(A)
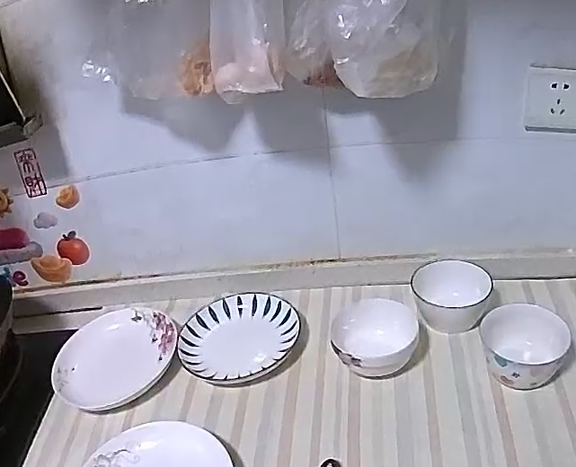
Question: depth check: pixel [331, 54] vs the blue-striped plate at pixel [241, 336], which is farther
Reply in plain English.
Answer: The blue-striped plate at pixel [241, 336] is more distant.

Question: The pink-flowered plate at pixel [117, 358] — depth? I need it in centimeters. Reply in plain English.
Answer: It's roughly 80.5 centimeters from the lens.

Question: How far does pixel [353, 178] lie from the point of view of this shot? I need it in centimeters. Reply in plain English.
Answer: Close to 76.9 centimeters.

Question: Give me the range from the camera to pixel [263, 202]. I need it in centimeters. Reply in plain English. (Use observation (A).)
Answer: Approximately 80.6 centimeters.

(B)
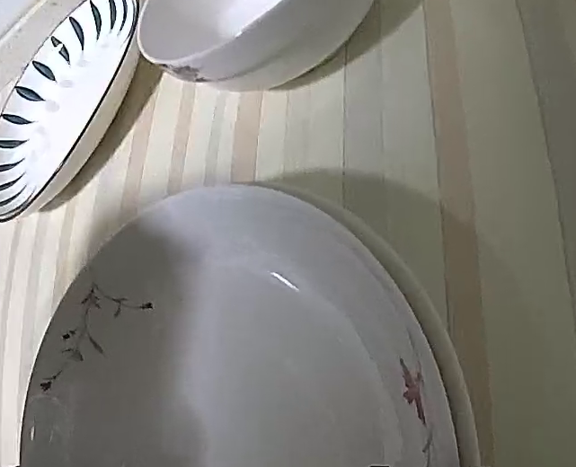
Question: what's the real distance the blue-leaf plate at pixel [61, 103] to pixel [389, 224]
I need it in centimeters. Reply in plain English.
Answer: About 31.3 centimeters, straight-line.

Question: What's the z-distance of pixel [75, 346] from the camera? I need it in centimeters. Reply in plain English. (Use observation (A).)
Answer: 82.9 centimeters or so.

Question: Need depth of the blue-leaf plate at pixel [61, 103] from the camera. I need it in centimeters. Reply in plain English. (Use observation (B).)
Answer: I'd estimate 40.0 centimeters.

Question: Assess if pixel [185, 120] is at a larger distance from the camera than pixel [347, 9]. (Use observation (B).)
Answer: Yes.

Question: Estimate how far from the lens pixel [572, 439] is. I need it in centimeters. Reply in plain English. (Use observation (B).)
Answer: 13.7 centimeters.

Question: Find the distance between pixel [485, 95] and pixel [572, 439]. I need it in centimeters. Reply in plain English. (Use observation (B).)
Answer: 12.4 centimeters

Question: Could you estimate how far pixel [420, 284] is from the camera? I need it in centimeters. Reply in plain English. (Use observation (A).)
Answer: Close to 74.5 centimeters.

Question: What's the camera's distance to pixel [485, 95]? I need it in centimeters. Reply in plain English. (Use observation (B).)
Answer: It's 19.2 centimeters away.

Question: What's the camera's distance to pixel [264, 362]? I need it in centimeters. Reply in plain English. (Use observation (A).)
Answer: That's 73.1 centimeters.

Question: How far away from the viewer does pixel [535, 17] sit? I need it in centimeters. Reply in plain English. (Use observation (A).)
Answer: Looks like 60.8 centimeters.

